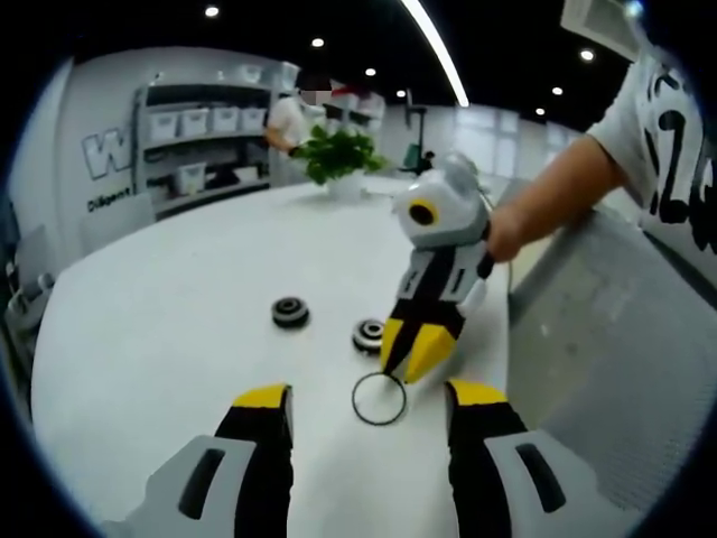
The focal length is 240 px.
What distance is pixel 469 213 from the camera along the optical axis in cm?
18.0

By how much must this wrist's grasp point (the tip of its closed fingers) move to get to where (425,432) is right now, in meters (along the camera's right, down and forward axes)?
(0.043, 0.062, 0.037)

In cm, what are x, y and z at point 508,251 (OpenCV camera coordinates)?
(15.2, -2.7, 22.3)

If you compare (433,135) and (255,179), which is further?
(433,135)

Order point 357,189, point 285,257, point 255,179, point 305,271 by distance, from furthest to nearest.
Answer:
1. point 255,179
2. point 357,189
3. point 285,257
4. point 305,271

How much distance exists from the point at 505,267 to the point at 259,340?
1.501 feet

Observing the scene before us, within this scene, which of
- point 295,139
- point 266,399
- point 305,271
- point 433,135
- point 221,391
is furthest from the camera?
point 433,135

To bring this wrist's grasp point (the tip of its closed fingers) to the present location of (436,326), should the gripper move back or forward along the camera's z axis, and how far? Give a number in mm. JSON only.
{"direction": "forward", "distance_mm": 55}

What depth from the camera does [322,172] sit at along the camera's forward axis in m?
0.83

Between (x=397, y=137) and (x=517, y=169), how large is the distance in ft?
9.15

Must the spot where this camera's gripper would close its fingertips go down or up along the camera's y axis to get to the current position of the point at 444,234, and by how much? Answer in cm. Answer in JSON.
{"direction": "up", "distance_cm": 9.5}

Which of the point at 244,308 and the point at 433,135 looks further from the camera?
the point at 433,135

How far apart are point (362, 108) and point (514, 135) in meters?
3.27

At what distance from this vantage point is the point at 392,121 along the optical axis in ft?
15.33

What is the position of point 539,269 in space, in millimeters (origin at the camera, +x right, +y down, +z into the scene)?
(262, -10, 291)

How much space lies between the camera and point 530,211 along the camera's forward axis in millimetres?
234

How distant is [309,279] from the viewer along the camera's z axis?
35.1 centimetres

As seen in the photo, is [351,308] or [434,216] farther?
[351,308]

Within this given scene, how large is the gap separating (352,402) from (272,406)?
0.11m

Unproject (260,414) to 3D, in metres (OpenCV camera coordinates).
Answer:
(-0.040, 0.052, 0.073)

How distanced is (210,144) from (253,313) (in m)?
2.75

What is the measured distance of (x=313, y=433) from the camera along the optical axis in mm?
149

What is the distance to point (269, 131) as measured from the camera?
126.6 cm

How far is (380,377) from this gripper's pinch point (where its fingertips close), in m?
0.09

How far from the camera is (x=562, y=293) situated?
23.6cm

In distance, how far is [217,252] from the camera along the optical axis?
43.4 centimetres

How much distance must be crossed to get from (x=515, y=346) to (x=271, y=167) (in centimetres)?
276.0
